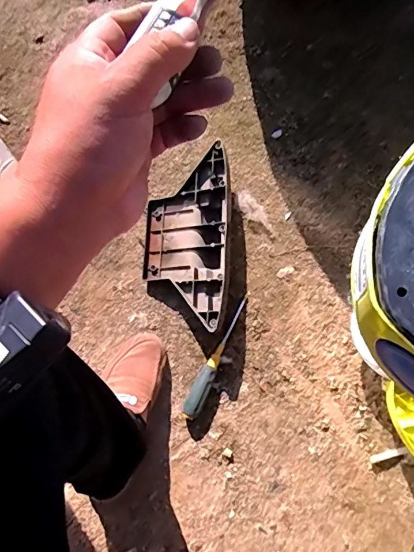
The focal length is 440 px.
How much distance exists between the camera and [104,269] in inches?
31.38

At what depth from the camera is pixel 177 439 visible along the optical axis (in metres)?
0.720

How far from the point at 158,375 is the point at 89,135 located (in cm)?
54.5

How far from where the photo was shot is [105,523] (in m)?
0.682

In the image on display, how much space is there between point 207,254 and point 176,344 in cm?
16.6

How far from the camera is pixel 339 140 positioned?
2.690 ft

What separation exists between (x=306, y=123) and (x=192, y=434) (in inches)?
23.83

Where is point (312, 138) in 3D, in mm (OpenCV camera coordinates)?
(201, -262, 832)

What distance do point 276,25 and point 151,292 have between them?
0.589 m

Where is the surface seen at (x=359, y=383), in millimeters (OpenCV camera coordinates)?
(252, 178, 723)

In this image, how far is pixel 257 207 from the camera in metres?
0.800

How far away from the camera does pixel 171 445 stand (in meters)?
0.717

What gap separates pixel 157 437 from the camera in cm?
71.7

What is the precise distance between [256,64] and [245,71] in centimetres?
2.7

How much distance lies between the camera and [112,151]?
22.2cm

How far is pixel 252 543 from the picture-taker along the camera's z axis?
0.675m

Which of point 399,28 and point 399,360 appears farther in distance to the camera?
point 399,28

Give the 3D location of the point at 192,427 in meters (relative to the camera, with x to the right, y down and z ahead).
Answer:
(-0.023, 0.249, 0.719)

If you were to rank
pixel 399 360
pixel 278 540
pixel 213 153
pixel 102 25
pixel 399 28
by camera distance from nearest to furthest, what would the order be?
pixel 102 25 < pixel 399 360 < pixel 278 540 < pixel 213 153 < pixel 399 28

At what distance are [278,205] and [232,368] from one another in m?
0.307

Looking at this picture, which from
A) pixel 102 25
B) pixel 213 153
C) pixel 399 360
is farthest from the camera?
pixel 213 153

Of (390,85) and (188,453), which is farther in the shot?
(390,85)

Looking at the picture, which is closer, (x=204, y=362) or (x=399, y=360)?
(x=399, y=360)
